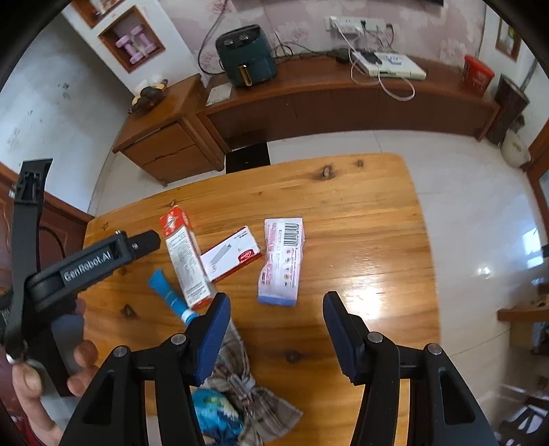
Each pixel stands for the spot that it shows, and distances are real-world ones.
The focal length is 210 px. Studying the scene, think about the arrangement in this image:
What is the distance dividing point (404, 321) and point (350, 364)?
15.5cm

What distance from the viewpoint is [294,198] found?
0.822 feet

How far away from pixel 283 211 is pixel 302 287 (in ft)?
0.300

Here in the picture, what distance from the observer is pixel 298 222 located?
0.223 m

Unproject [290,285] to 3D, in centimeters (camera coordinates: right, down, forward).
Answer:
(1.5, 5.0, 20.3)

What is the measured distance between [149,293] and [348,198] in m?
0.308

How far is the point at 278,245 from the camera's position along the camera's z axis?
0.219 meters

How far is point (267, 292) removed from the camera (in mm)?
206

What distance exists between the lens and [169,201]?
0.312 m

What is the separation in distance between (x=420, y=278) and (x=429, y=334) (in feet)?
0.207

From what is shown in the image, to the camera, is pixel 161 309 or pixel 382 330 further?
pixel 161 309

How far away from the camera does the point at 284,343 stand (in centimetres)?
20.0

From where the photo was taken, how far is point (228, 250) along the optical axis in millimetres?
239

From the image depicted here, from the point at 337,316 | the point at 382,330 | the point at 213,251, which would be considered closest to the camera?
the point at 337,316

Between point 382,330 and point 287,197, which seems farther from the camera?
point 287,197

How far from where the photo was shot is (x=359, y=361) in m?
0.063

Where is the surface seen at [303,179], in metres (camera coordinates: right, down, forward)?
(0.035, -0.068, 0.255)

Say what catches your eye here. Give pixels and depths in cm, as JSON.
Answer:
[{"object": "tube", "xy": [168, 292], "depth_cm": 24.7}, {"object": "pink packet", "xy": [283, 261], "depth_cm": 21.3}, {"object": "small box", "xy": [230, 257], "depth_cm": 23.6}, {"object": "long box", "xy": [185, 257], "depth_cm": 24.3}]
